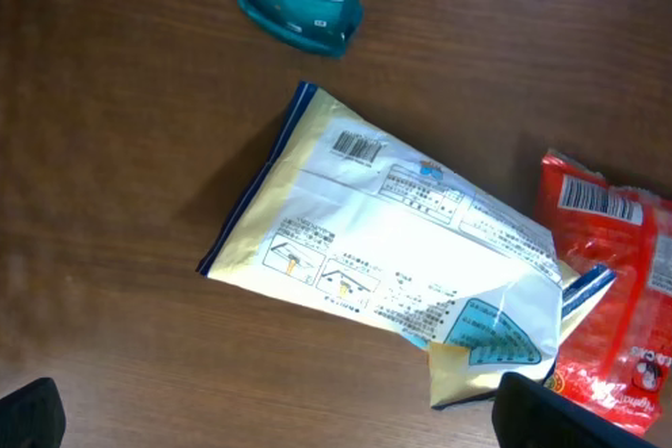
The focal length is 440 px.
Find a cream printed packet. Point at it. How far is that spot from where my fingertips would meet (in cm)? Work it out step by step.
Where the fingertips would meet: pixel (277, 399), depth ~ 9.5 cm
Cream printed packet: pixel (389, 242), depth ~ 23.9 cm
Forward = object depth - fingertip depth = 23.9 - 9.5 = 14.4 cm
Right of the fingertips ~ 5.9 cm
Down from the fingertips ~ -3.5 cm
Distance = sqrt(forward**2 + right**2 + down**2) = sqrt(14.4**2 + 5.9**2 + (-3.5)**2) = 16.0 cm
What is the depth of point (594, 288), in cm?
24.2
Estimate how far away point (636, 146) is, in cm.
27.8
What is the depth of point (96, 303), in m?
0.300
